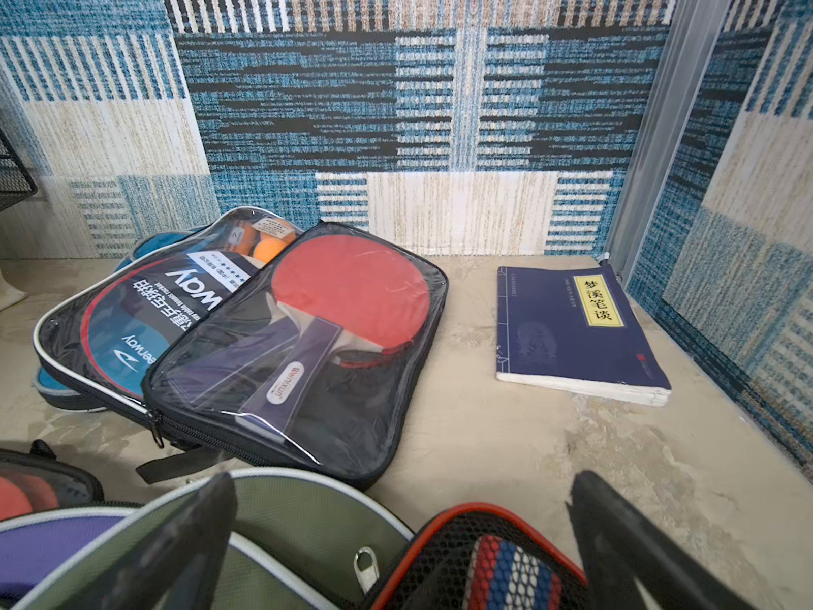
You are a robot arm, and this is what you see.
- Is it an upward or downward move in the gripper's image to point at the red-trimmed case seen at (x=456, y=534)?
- Down.
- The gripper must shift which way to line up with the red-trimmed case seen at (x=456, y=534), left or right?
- Right.
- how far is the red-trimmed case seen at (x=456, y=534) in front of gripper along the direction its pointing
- Roughly 22 mm.
